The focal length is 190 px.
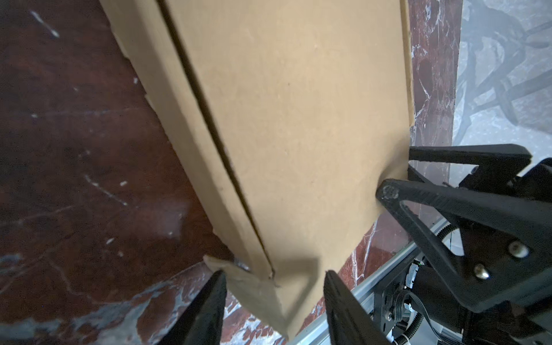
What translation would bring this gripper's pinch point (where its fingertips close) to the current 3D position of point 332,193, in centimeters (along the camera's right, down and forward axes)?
(3.0, -4.0, 0.4)

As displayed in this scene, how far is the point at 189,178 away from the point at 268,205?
0.162 ft

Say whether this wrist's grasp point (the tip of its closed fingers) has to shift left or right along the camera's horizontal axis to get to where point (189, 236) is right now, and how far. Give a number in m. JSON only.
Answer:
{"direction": "left", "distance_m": 0.045}

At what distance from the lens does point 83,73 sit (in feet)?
0.245

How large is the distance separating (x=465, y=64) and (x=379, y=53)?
1.793 ft

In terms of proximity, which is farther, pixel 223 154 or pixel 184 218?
pixel 184 218

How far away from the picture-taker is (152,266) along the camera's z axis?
93 millimetres

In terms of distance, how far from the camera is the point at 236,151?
0.204 ft

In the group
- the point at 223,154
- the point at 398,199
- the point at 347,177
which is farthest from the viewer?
the point at 398,199

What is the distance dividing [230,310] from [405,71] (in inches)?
7.40

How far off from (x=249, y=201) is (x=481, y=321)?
0.321 meters

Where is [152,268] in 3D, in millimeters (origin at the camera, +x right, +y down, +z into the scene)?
(-59, 44, 93)

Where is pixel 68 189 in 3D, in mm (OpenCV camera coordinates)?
(-79, 6, 74)

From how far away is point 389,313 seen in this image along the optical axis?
0.252 metres

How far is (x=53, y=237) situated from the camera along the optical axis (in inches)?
2.86

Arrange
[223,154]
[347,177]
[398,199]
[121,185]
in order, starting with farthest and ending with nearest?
[398,199], [347,177], [121,185], [223,154]

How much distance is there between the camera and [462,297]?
113 mm

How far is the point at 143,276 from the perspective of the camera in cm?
9.1

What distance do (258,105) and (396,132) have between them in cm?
11.5

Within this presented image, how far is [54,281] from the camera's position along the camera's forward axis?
0.241 feet

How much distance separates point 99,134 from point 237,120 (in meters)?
0.062

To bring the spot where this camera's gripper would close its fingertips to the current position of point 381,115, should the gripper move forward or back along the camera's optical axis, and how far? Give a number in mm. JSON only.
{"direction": "forward", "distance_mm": 27}

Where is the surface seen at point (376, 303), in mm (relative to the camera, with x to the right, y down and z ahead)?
(126, 153, 240)

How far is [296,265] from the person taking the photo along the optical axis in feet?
0.284

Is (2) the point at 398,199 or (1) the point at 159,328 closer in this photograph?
(1) the point at 159,328

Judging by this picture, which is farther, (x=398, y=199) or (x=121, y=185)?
(x=398, y=199)

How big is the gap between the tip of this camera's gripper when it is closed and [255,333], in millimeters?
68
